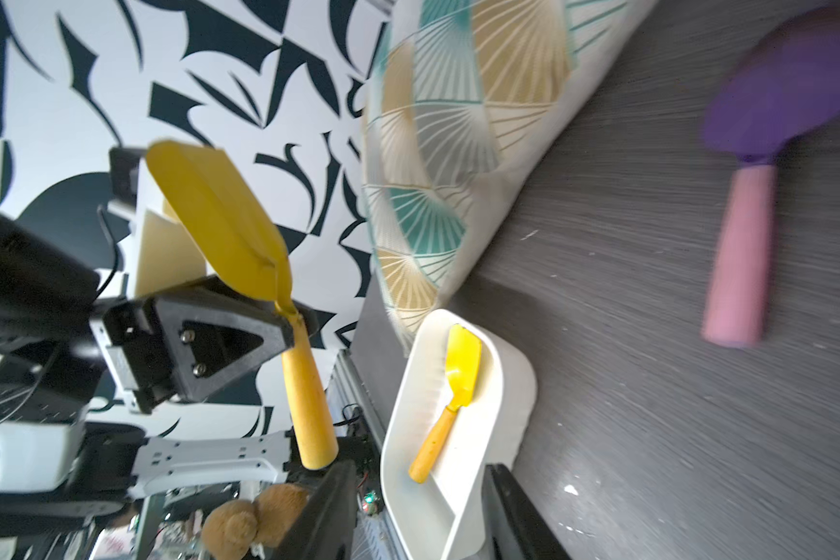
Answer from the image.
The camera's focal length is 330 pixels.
Give the horizontal offset in the image from the fingertips to the tub near column 509, row 383.
(A) right by 0.073 m
(B) left by 0.073 m
(A)
Distance the end effector must still advance to draw even with the tub near column 509, row 383?
(A) 0.173 m
(B) 0.081 m
(C) 0.018 m
(D) 0.038 m
(A)
